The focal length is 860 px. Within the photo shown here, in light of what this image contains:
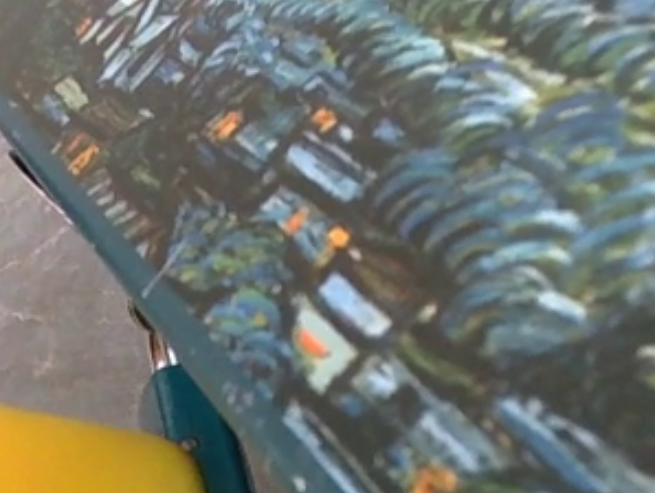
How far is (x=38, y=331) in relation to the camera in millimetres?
289

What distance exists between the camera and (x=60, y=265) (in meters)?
0.297

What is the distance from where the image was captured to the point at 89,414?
0.819ft

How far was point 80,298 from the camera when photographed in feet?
0.913
